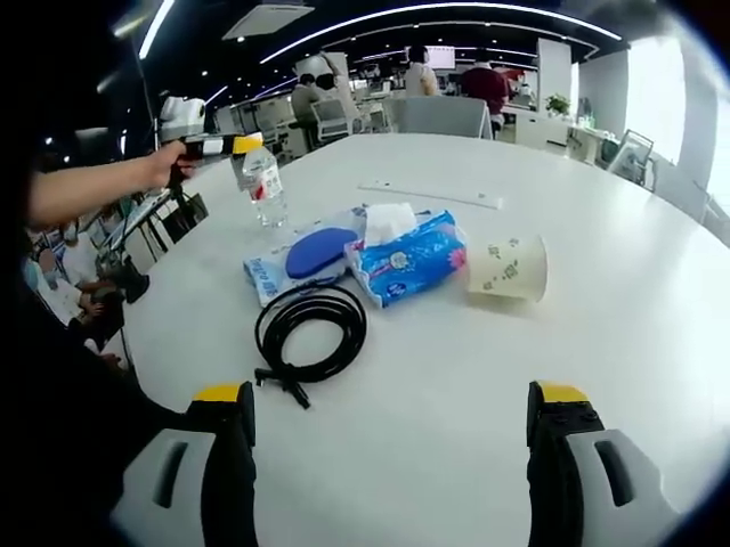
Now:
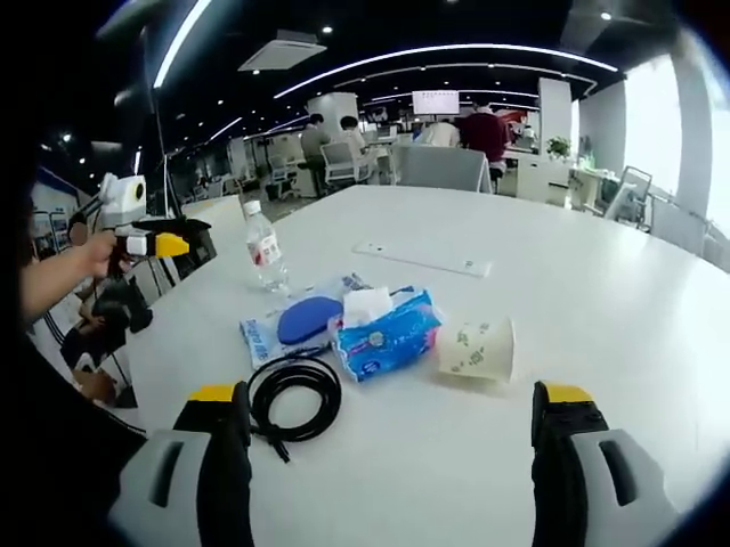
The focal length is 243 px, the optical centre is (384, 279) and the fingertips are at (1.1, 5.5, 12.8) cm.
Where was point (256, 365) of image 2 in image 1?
[264, 302]
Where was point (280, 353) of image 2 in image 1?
[290, 286]
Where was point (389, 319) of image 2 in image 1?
[412, 237]
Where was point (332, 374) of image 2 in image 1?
[353, 301]
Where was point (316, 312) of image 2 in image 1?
[328, 243]
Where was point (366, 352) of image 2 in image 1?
[389, 274]
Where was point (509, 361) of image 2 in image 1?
[543, 276]
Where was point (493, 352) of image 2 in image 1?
[527, 266]
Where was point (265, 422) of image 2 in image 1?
[278, 362]
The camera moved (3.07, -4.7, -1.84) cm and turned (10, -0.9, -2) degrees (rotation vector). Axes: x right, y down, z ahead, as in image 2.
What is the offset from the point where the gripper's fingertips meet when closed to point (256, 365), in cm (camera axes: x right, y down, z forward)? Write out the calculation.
Match in image 1: (264, 302)
Lens distortion: too large to triangulate
Depth ≈ 28.3 cm
Right of the camera ≈ -17.6 cm
Down from the camera ≈ 11.8 cm
Offset = (right, down, depth) − fingertips = (-17.6, 11.8, 28.3) − (1.1, 5.5, 12.8) = (-18.7, 6.3, 15.5) cm
Would the fingertips close on that exact spot? no
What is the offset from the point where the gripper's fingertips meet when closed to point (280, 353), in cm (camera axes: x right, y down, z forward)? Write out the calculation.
Match in image 1: (290, 286)
Lens distortion: too large to triangulate
Depth ≈ 30.7 cm
Right of the camera ≈ -14.7 cm
Down from the camera ≈ 10.5 cm
Offset = (right, down, depth) − fingertips = (-14.7, 10.5, 30.7) − (1.1, 5.5, 12.8) = (-15.8, 5.0, 17.9) cm
Would the fingertips close on that exact spot? no
